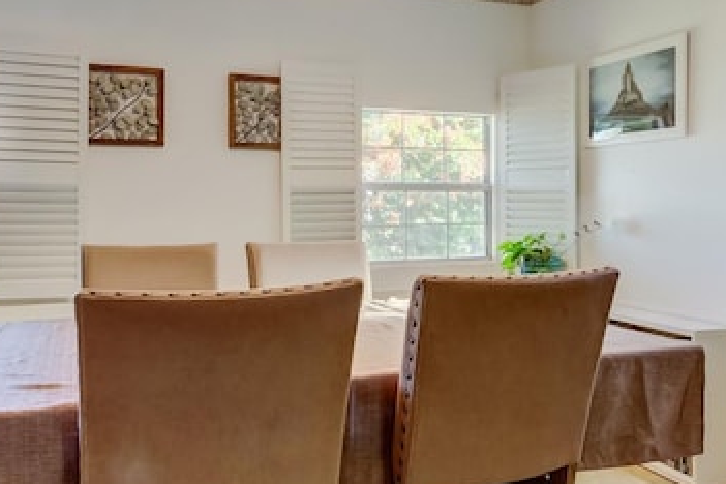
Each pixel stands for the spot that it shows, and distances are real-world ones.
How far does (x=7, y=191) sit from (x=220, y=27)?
4.47 feet

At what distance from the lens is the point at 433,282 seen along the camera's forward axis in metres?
1.35

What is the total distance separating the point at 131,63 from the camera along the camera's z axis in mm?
3131

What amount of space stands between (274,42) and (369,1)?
65cm

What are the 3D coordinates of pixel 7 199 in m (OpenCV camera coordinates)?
(-1.70, -0.20, 2.90)

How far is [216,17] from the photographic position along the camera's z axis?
3.30 m

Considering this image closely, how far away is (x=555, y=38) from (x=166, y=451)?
3.58 meters

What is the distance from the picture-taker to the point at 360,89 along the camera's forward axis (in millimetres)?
3667

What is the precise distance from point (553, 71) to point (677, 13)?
76 centimetres

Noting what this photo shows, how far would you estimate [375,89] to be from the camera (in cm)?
374

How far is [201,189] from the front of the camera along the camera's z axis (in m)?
3.33

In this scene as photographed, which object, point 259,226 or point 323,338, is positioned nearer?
point 323,338

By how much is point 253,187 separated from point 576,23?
212 centimetres

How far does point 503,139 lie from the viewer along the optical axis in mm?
4113

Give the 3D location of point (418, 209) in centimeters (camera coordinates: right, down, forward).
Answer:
(33, -21, 399)

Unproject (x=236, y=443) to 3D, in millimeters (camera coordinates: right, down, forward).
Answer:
(-242, 376, 1229)

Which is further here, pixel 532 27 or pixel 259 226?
pixel 532 27

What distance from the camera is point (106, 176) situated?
3115 mm

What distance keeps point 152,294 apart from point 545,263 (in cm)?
294

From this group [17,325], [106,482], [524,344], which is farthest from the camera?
[17,325]

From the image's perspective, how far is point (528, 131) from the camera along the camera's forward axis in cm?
399

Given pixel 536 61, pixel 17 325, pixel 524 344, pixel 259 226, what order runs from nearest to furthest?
pixel 524 344 < pixel 17 325 < pixel 259 226 < pixel 536 61

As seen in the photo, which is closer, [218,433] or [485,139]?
[218,433]
